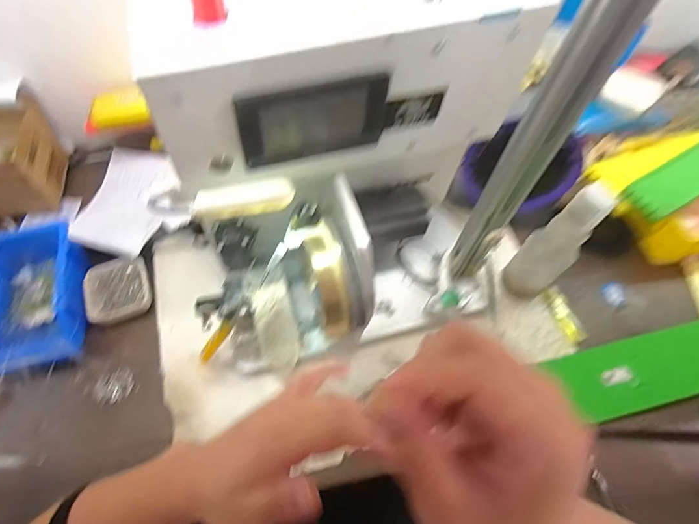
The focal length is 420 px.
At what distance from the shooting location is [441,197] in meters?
0.641

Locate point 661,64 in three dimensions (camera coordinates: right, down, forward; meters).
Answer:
(0.553, -0.355, 0.819)

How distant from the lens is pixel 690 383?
556mm

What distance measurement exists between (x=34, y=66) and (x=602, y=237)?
85.2 centimetres

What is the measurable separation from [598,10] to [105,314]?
1.898 ft

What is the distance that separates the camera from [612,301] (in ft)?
2.020

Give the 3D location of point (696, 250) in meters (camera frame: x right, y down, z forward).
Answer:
(0.465, -0.016, 0.624)

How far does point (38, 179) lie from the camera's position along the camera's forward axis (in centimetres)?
56.5

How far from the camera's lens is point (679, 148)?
0.634 m

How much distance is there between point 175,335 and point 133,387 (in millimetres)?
82

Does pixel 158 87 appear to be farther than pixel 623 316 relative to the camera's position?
No

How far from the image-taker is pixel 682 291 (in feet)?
2.061

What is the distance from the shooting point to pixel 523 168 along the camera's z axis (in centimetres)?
40.9

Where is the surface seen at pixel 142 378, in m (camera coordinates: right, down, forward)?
(-0.267, 0.149, 0.510)

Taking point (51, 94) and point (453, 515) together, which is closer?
point (453, 515)

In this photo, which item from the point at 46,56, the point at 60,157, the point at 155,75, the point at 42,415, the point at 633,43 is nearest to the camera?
the point at 155,75

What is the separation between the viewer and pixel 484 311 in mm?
571

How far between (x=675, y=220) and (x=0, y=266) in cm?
90.7

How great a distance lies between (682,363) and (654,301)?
0.087 metres

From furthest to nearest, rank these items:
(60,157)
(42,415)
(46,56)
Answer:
1. (60,157)
2. (46,56)
3. (42,415)

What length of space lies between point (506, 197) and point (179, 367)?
434 millimetres

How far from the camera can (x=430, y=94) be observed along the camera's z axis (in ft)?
1.313
